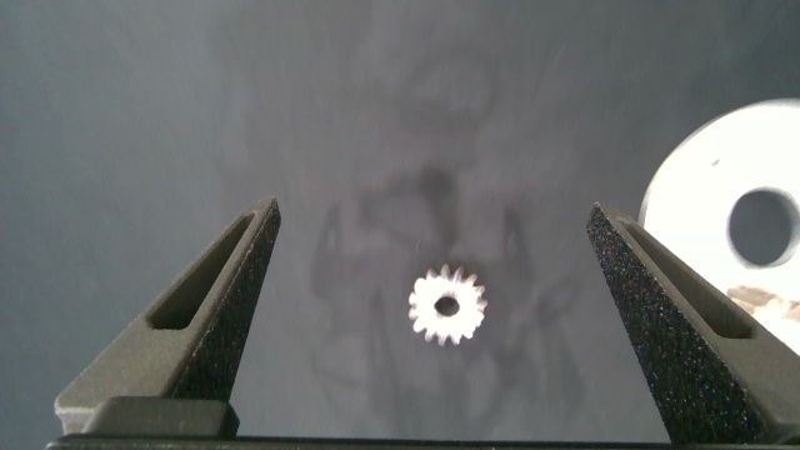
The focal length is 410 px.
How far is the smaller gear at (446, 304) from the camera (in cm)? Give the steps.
Physical span ~ 4.3 cm
Opposite edges: (410, 293), (483, 316)
Span in pixels = sqrt((483 - 410)**2 + (316 - 293)**2) = 77 px
Distance = focal length * physical span / span in pixels = 410 * 4.3 / 77 = 22.9 cm
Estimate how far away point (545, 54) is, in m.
0.24
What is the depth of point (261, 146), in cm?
24.4
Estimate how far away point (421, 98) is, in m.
0.24
